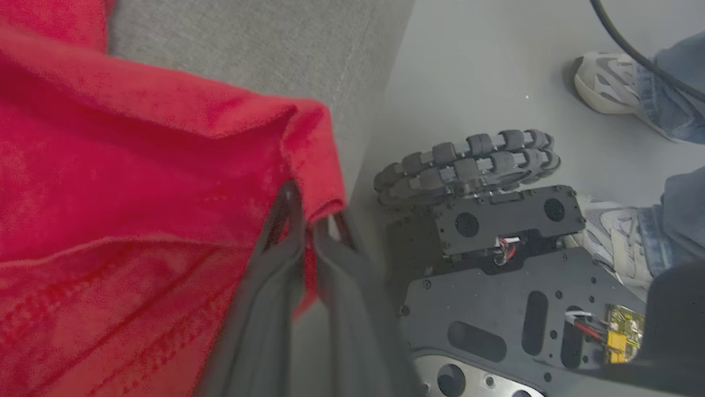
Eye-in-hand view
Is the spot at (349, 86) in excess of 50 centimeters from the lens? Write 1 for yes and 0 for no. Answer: 0
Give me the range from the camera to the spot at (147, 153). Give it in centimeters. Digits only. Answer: 13.2
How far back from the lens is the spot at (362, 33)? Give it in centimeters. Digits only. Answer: 19.7
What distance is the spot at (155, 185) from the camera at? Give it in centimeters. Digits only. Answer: 13.6
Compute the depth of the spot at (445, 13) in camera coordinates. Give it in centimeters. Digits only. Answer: 62.5
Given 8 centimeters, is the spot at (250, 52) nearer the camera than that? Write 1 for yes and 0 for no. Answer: 0
